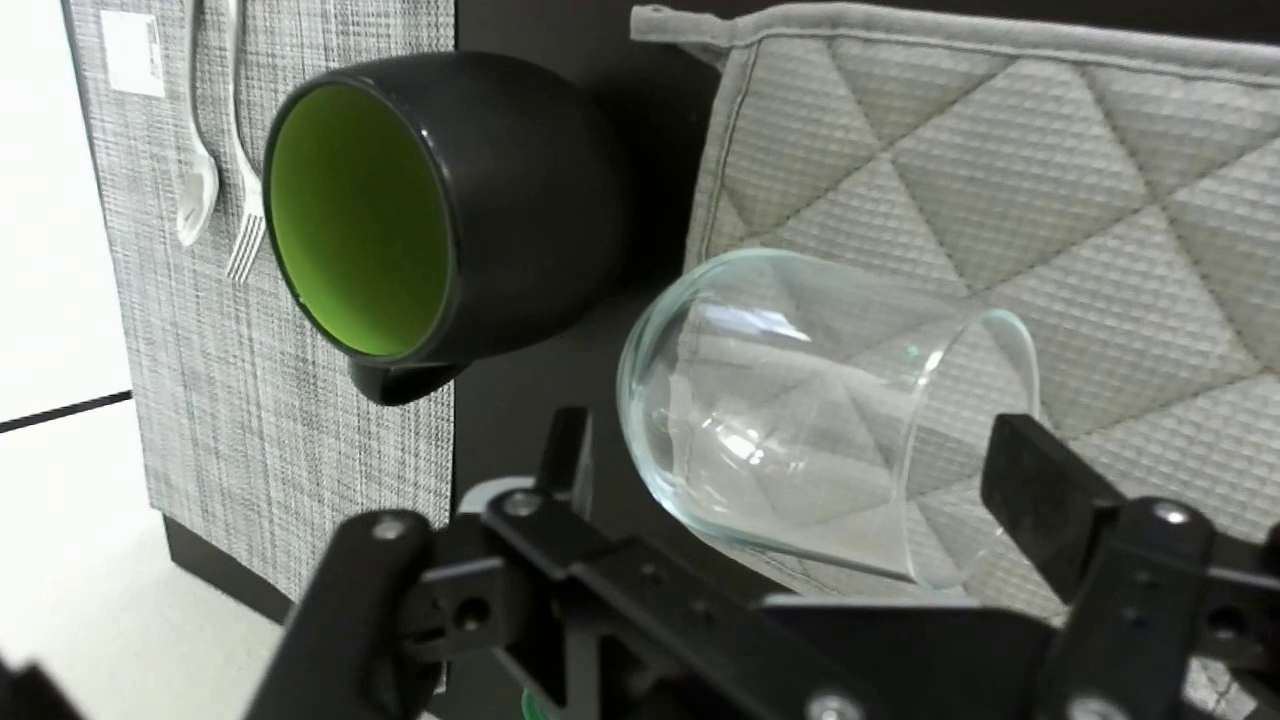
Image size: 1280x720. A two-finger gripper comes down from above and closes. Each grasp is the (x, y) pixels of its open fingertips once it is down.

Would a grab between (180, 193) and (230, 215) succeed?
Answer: Yes

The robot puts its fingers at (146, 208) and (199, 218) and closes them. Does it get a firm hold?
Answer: No

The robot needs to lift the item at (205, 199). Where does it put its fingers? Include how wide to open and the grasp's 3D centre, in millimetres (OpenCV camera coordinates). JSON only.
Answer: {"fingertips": [[172, 194], [240, 236]], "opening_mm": 69, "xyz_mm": [-264, -89, 440]}

